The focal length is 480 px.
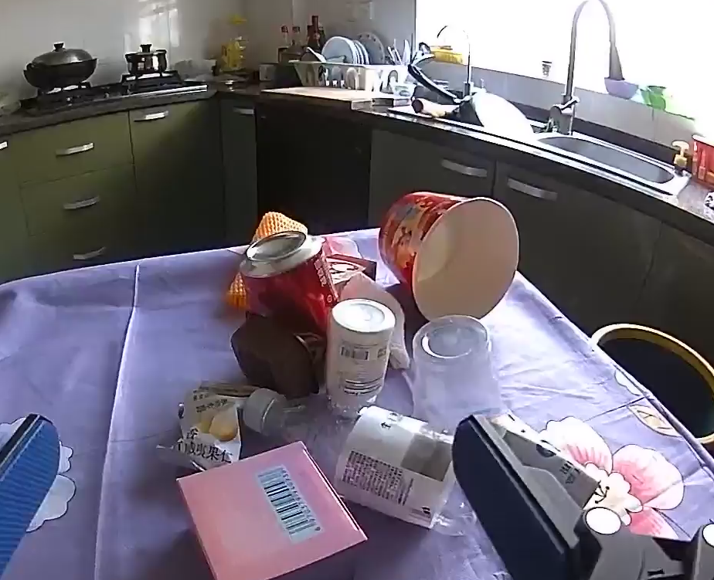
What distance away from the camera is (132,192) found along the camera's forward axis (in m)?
1.717

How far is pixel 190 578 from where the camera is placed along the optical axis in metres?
0.228

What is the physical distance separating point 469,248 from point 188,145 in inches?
65.08

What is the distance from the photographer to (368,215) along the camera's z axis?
4.586ft

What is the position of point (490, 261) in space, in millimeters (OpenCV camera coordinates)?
(141, -29, 486)

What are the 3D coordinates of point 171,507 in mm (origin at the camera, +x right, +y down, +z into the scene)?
(-115, 144, 269)

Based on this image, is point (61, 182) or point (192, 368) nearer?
point (192, 368)

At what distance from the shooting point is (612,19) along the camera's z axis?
933 mm

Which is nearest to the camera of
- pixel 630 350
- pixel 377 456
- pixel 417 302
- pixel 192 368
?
pixel 377 456

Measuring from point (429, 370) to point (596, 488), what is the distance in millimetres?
153

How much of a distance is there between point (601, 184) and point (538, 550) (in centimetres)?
93.8

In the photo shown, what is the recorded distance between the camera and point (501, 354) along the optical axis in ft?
1.486

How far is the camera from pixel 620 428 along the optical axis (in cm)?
37.0

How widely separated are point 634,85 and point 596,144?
26.8 centimetres

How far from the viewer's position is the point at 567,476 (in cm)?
28.9

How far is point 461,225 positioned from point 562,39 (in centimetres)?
134.2

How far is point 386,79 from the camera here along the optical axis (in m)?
1.586

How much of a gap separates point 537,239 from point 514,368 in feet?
2.129

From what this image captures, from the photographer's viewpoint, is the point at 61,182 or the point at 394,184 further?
the point at 61,182

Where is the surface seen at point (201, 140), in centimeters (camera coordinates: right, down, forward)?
(-62.9, -63.0, 183.5)

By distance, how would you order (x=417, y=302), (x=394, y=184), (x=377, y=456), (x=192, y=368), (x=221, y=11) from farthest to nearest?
(x=221, y=11)
(x=394, y=184)
(x=417, y=302)
(x=192, y=368)
(x=377, y=456)

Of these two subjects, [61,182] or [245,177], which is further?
[245,177]

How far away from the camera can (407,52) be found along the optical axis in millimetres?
1639
